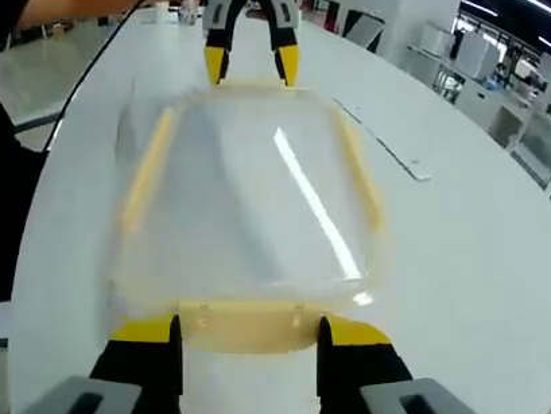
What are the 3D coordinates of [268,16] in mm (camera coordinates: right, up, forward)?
(-3, 198, 251)

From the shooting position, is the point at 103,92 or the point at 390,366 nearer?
the point at 390,366

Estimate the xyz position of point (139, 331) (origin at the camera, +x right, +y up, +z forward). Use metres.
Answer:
(-0.047, -0.044, 0.085)

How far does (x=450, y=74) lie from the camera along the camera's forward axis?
2.310 meters

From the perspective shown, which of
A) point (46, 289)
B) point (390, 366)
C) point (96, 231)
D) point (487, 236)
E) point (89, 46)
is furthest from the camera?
point (89, 46)

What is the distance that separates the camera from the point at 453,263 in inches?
12.99

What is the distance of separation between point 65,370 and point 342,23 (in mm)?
3962

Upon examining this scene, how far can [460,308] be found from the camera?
0.915 ft

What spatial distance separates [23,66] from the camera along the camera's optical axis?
7.911 feet

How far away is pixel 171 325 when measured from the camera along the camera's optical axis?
0.094 meters

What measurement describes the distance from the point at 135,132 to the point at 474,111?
2.456 metres

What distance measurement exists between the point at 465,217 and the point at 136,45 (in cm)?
102.4

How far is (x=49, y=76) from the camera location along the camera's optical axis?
2216 mm

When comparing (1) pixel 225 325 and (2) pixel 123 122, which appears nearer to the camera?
(1) pixel 225 325

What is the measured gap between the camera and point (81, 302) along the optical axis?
204mm

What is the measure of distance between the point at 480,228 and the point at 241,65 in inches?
26.97

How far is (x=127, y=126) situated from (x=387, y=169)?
0.440 meters

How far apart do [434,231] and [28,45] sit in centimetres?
651.6

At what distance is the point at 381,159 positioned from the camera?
0.475 m

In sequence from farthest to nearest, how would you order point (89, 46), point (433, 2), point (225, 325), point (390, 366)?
point (89, 46) > point (433, 2) > point (225, 325) > point (390, 366)

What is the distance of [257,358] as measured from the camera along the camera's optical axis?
0.693 ft

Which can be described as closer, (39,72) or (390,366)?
(390,366)

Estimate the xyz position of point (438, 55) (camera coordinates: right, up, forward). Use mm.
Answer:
(1611, 1415, 2136)
